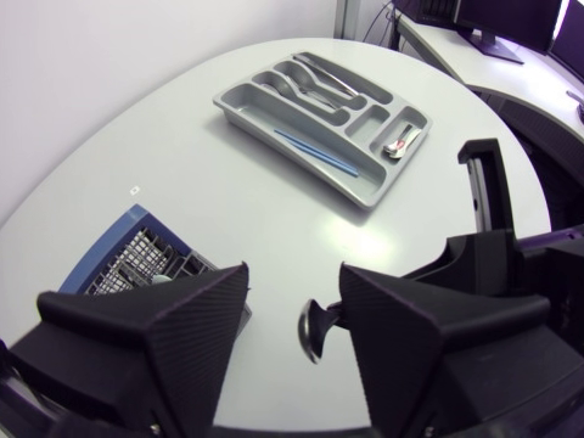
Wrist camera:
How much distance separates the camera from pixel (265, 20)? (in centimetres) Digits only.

74.5

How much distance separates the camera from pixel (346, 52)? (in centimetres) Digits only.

69.0

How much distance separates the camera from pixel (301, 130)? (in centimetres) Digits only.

49.7

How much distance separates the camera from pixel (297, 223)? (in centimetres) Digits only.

41.3

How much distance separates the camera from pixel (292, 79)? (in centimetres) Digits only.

58.2

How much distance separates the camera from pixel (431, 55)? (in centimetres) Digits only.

81.0

